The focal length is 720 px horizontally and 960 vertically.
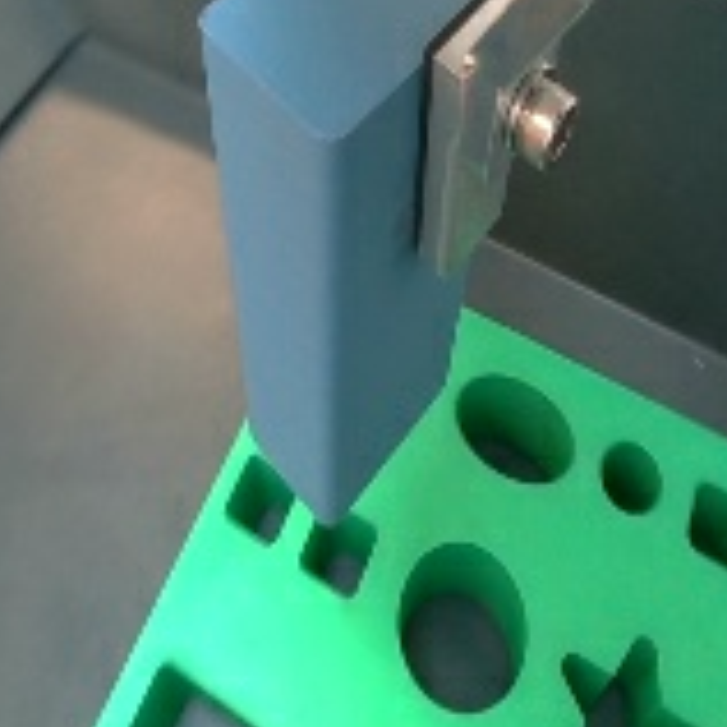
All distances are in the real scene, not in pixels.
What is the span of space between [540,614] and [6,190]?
0.390 metres

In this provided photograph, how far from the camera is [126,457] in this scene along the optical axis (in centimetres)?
38.9

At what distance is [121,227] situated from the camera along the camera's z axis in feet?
1.483

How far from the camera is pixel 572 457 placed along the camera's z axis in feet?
1.070

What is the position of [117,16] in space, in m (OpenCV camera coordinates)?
(-0.174, -0.185, 0.493)

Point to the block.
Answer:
[333, 204]

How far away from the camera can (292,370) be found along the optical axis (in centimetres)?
15.1

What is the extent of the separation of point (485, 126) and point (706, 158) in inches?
10.96

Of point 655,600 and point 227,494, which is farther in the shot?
point 227,494

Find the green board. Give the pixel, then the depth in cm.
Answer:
(324,710), 28.7 cm

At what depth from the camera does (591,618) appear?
0.978 feet

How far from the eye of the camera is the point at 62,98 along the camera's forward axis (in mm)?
501

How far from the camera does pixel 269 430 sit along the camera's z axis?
0.584ft

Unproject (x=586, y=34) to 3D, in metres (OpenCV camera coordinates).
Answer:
(0.111, -0.123, 0.353)

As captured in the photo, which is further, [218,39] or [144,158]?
[144,158]

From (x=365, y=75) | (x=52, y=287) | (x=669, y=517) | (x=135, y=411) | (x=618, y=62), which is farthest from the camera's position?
(x=52, y=287)

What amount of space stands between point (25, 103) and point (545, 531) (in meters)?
0.421

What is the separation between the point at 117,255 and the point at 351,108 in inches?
14.55

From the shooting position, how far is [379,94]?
109 mm
